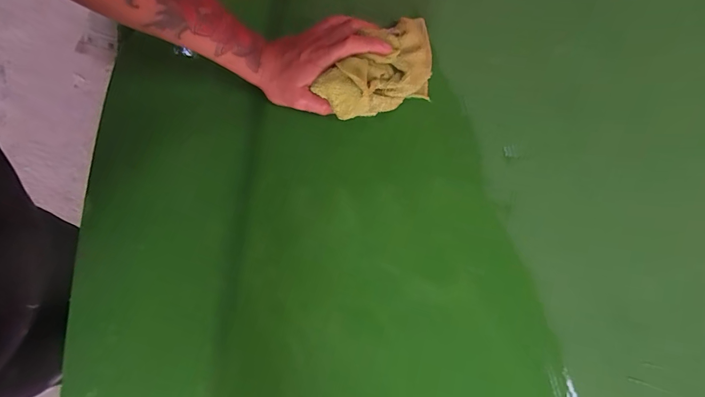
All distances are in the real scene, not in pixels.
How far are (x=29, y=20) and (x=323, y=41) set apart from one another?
1900mm

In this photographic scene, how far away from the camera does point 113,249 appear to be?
0.435 metres

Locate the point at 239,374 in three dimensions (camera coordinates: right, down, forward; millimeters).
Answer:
(-118, 183, 386)

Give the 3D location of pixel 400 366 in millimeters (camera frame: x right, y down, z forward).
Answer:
(47, 164, 360)

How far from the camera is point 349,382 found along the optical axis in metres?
0.368

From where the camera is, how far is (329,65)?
1.350 feet

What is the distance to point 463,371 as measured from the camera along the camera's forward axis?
0.346m

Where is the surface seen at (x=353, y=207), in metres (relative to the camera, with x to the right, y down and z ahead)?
(0.001, 0.010, 0.406)

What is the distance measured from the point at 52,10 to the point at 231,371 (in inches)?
77.45

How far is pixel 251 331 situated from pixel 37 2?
2.042 m

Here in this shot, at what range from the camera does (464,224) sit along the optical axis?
0.386m

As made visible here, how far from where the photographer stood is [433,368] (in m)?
0.353

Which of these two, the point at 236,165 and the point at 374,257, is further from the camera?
the point at 236,165

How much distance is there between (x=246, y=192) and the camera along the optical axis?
1.471ft

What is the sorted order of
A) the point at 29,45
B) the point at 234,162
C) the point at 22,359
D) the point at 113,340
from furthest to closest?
the point at 29,45 > the point at 22,359 > the point at 234,162 > the point at 113,340

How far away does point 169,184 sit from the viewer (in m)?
0.473

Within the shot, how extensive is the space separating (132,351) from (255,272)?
15.4 cm

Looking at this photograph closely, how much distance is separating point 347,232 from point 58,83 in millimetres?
1645

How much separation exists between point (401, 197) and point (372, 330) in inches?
5.57

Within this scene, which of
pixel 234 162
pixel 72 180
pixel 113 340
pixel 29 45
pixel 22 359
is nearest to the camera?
pixel 113 340

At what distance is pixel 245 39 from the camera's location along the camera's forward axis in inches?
16.03

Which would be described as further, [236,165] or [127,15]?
[236,165]

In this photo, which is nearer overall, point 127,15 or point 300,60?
point 127,15
